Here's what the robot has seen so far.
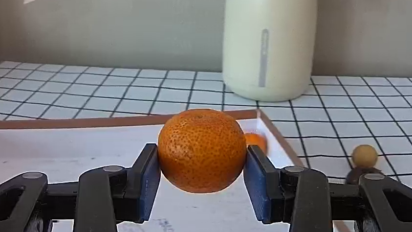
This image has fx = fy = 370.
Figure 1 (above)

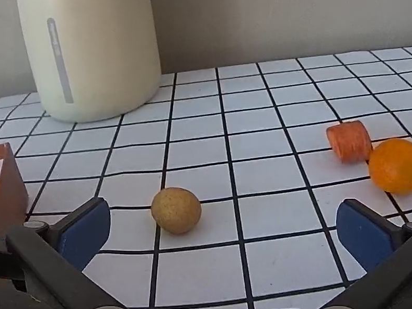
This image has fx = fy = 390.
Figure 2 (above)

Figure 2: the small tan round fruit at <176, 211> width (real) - 3 centimeters.
